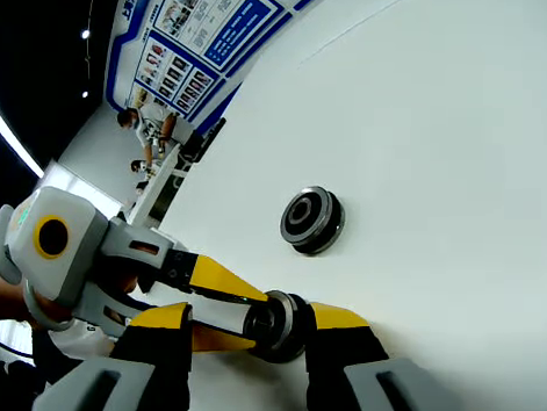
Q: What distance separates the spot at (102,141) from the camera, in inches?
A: 144.5in
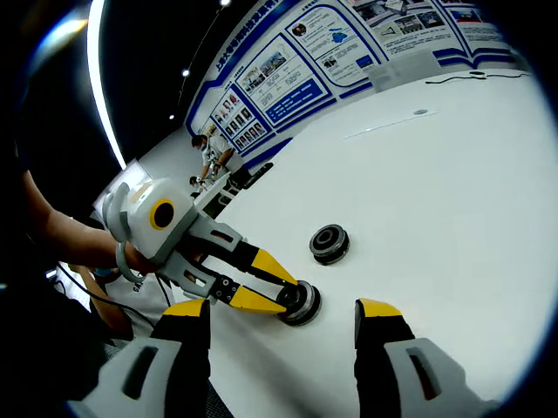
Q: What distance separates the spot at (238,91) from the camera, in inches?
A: 97.1in
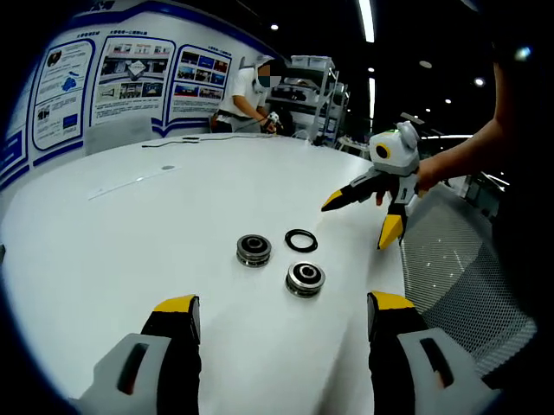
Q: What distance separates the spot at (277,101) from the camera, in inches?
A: 93.6in
